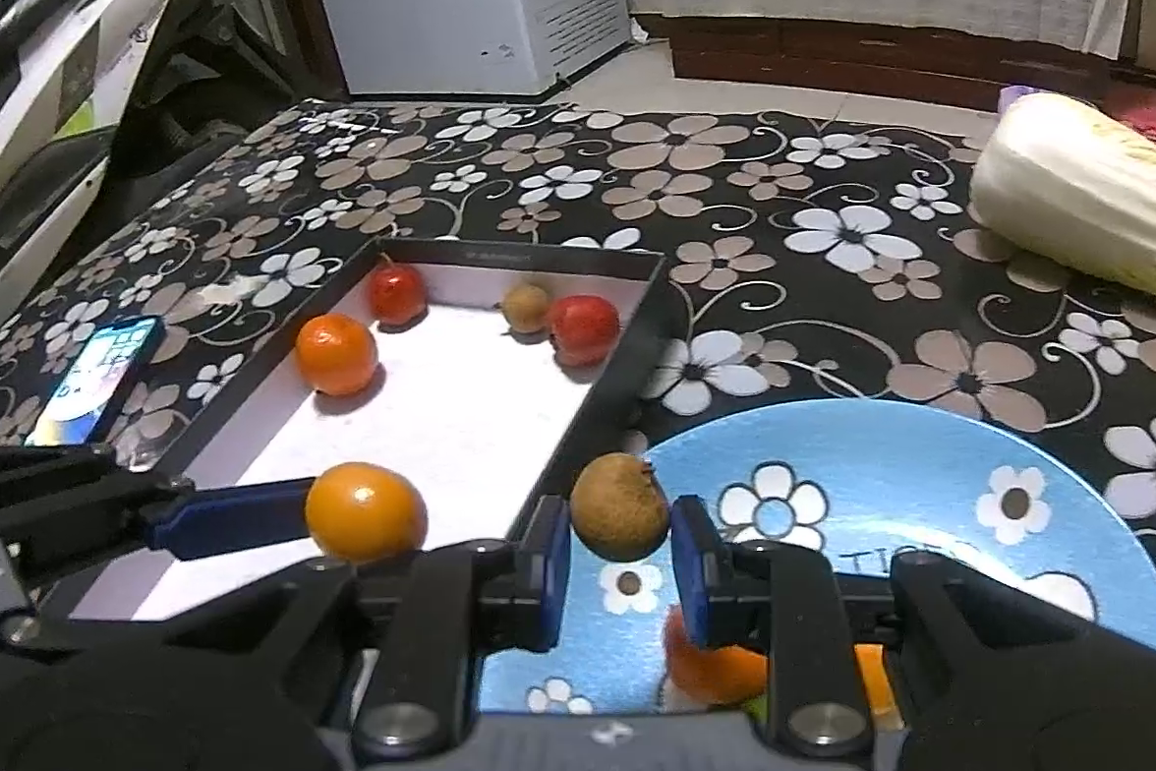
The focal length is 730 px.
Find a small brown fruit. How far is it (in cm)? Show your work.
Pixel: (616, 501)
Endpoints: (594, 459), (641, 557)
Size in pixels = sqrt((641 - 594)^2 + (557 - 459)^2) = 109 px
Real size: about 2.2 cm
Depth = focal length * real size / size in pixels = 730 * 2.2 / 109 = 14.7 cm
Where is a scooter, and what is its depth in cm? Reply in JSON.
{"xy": [60, 109], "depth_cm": 87.7}
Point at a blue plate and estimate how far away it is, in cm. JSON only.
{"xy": [857, 483], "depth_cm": 24.8}
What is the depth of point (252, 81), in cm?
133.9
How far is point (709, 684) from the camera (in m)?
0.185
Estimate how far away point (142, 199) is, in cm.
107.4
